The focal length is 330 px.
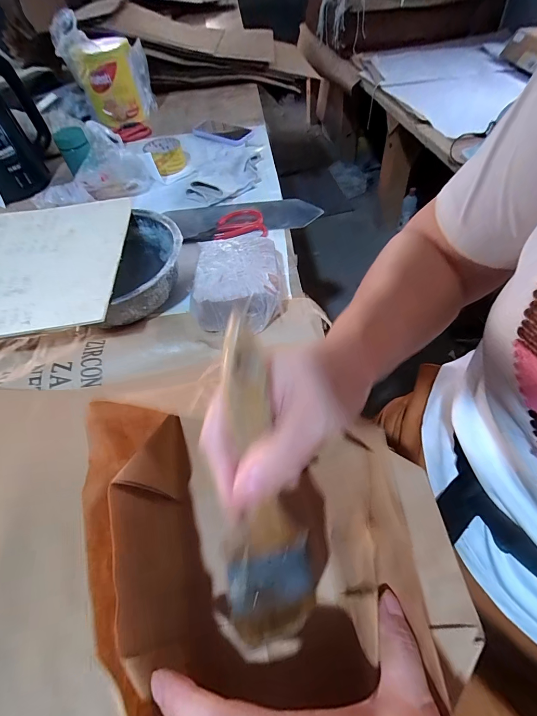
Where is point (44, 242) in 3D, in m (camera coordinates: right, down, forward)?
(-0.334, -0.172, 0.494)

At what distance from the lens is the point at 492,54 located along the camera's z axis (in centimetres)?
141.4

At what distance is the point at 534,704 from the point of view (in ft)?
0.975

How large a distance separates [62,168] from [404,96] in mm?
1313

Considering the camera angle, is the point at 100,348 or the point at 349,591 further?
the point at 100,348

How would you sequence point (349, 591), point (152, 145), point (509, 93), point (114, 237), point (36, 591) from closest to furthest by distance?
point (349, 591) → point (36, 591) → point (114, 237) → point (152, 145) → point (509, 93)

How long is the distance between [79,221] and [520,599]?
69.1 centimetres

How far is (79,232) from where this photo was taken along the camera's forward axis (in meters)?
0.507

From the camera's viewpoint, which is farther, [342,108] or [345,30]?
[342,108]

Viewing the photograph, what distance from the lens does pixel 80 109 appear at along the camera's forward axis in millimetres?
996

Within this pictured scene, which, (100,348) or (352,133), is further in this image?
(352,133)

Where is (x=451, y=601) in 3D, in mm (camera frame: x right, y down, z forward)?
(114, 151, 206)

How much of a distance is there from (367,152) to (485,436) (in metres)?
2.195

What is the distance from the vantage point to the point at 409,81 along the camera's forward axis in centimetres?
135.5

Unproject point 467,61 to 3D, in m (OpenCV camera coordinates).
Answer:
(0.798, -1.194, 1.333)

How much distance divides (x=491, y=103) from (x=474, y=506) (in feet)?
5.560

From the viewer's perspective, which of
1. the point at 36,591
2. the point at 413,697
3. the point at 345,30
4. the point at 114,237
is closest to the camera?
the point at 413,697

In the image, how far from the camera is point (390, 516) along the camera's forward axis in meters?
0.196

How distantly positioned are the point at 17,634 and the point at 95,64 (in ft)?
3.904

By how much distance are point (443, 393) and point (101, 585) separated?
0.357 m

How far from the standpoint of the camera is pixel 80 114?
1007mm

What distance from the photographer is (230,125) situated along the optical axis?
960mm

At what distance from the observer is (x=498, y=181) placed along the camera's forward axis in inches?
8.94
